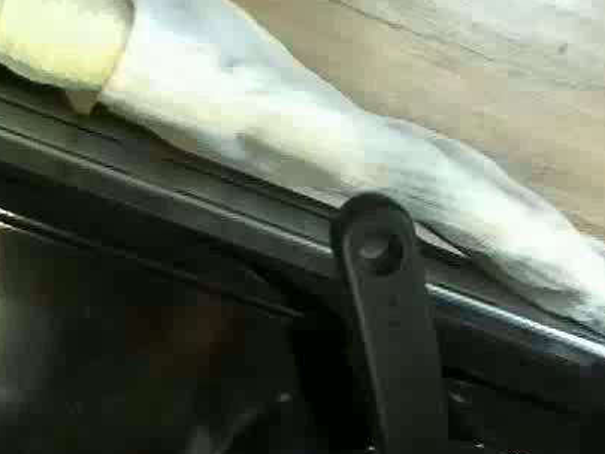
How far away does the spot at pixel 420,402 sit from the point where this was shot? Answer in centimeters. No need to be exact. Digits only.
45
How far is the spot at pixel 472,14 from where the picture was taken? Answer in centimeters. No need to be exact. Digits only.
150
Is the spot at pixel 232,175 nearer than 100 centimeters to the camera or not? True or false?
true
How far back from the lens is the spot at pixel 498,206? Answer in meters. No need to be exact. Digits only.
0.63
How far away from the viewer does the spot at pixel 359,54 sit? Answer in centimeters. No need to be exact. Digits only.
147
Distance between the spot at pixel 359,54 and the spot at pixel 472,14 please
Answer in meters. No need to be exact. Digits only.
0.15
